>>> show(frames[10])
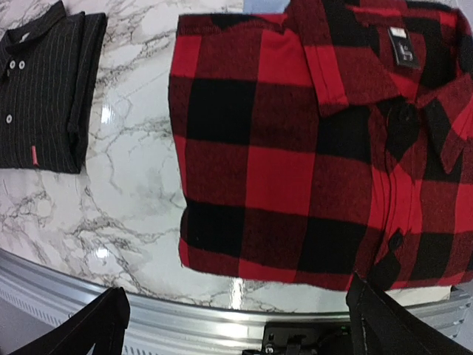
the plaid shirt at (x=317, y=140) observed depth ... 137mm.
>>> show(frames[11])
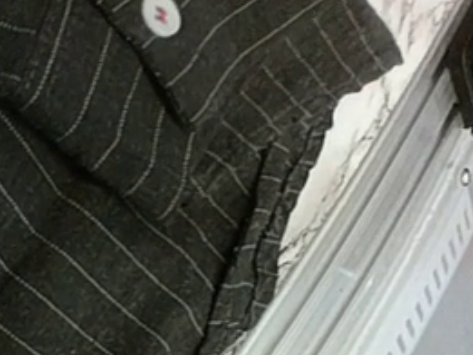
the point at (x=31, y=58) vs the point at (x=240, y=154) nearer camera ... The point at (x=31, y=58).
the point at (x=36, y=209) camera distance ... 136mm.
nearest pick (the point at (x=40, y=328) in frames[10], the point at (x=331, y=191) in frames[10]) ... The point at (x=331, y=191) in frames[10].
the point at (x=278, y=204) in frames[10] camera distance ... 148mm.
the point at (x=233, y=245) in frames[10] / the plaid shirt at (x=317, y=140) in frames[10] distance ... 84mm.
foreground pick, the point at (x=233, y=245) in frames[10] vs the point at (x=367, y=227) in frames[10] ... The point at (x=367, y=227) in frames[10].
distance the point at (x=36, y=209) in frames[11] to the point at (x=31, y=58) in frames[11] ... 36mm.
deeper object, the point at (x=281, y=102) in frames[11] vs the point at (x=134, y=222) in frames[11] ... The point at (x=281, y=102) in frames[11].
